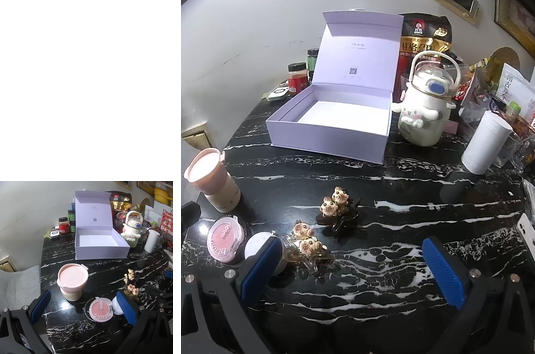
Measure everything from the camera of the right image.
<question>Find the depth of pixel (318, 292). (in millimetres) Roughly is fine.</question>
<answer>About 150 mm.</answer>
<question>If I drew a straight line from pixel (326, 176) to pixel (274, 77), how long would it be, in millimetres? Roughly is fine.</question>
<answer>About 568 mm.</answer>
<question>Depth-wise, which is further back, pixel (268, 160) or pixel (321, 285)?</question>
<answer>Pixel (268, 160).</answer>
<question>I'd like to know which is nearer the camera: pixel (419, 283) or pixel (261, 229).</question>
<answer>Pixel (419, 283).</answer>
<question>What's the camera's distance to pixel (326, 176), in millimetres? Roughly is fine.</question>
<answer>About 263 mm.</answer>
<question>Give the depth of pixel (274, 77) relative to the camera. (in millimetres) Roughly is fine.</question>
<answer>About 534 mm.</answer>
<question>Can you estimate how far pixel (318, 292) is from pixel (261, 229), in millimetres? Roughly is fine.</question>
<answer>About 114 mm.</answer>
